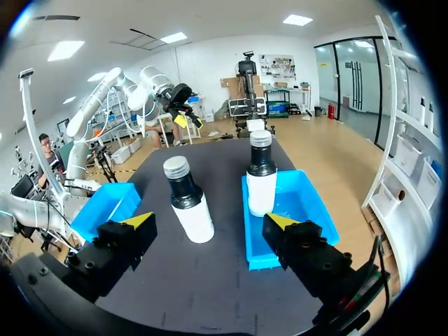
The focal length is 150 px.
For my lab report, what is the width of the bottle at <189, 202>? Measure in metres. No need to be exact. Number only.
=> 0.06
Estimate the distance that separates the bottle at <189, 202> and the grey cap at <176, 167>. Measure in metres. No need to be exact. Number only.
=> 0.07
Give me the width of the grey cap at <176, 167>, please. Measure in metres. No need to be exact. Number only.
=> 0.04
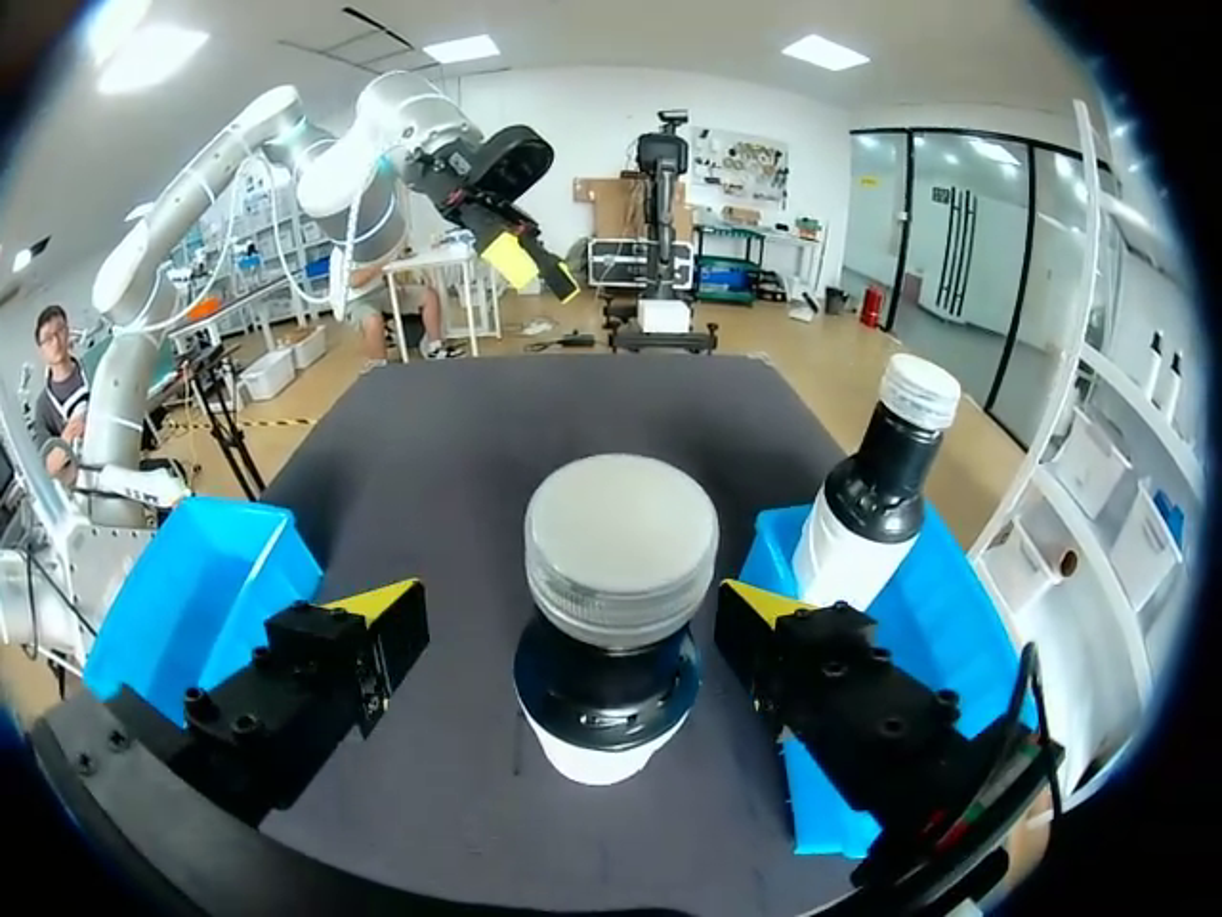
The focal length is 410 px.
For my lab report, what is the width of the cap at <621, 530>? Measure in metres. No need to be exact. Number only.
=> 0.04
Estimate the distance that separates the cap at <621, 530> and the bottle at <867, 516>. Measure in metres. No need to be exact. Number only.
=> 0.15
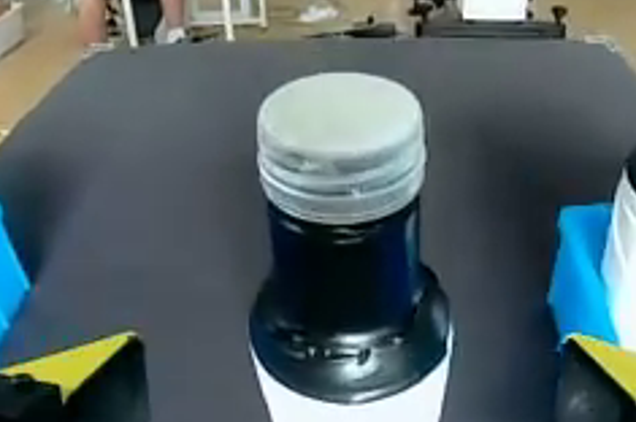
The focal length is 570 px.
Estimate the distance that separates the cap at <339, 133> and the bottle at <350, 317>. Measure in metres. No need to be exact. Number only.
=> 0.05
